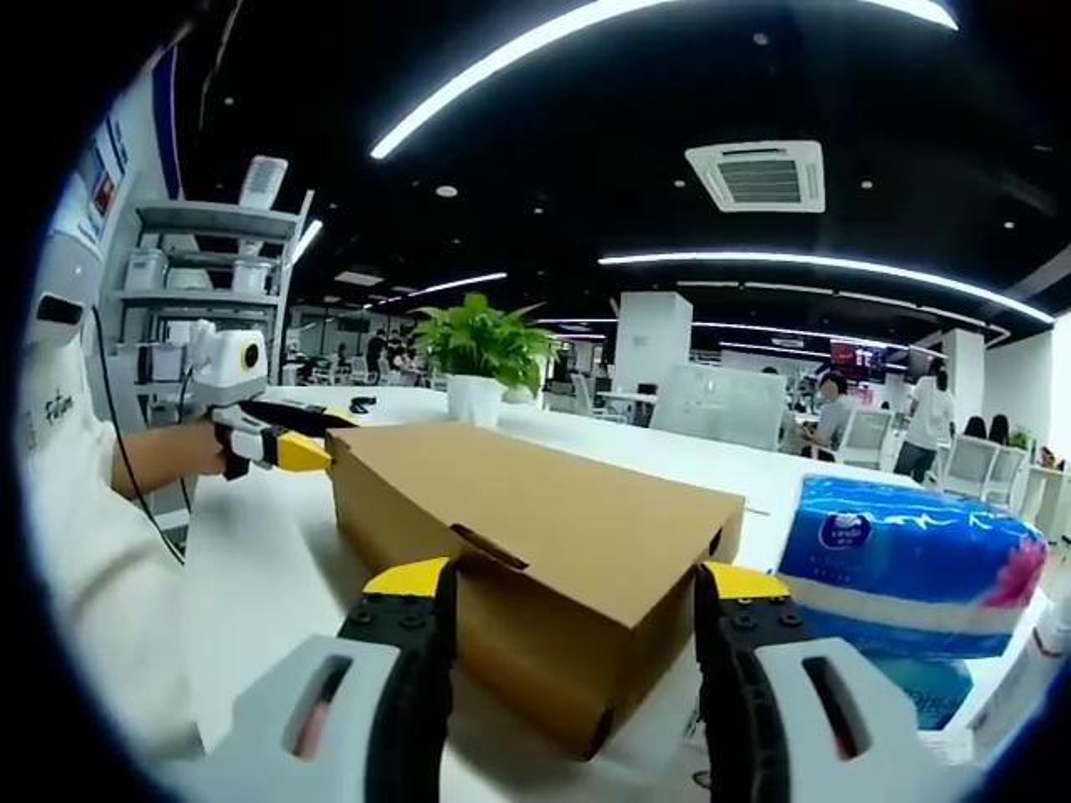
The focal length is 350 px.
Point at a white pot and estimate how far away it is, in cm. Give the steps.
Pixel: (474, 397)
Edges: (449, 395), (498, 405)
Size in pixels = √((498 − 449)² + (405 − 395)²) = 50 px
Real size ≈ 13.0 cm
Distance = focal length × real size / size in pixels = 350 × 13.0 / 50 = 91.0 cm
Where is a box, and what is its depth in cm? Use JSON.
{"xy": [578, 551], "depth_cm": 11.5}
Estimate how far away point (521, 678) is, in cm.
10.5
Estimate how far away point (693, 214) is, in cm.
292.0
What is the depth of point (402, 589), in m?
0.082
